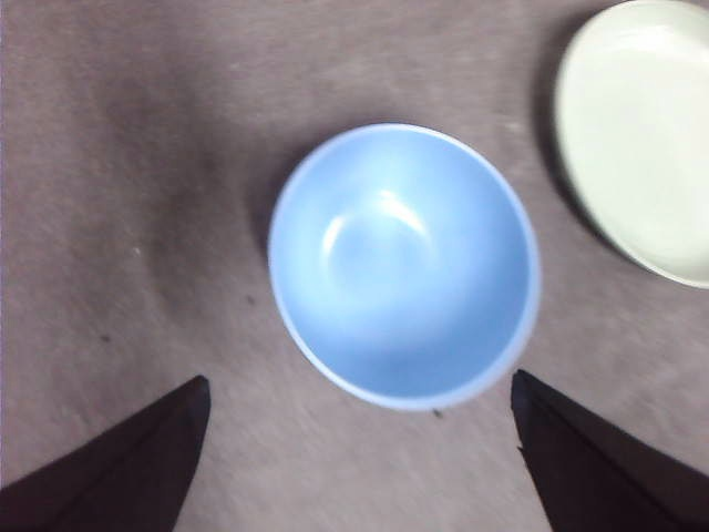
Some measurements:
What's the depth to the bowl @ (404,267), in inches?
~11.6 inches.

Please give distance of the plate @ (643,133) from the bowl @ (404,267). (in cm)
~20.4 centimeters.

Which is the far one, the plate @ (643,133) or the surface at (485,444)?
The plate @ (643,133).

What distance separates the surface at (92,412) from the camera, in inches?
~9.9 inches.

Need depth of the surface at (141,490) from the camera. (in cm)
~9.2 centimeters.

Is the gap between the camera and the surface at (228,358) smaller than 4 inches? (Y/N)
N.

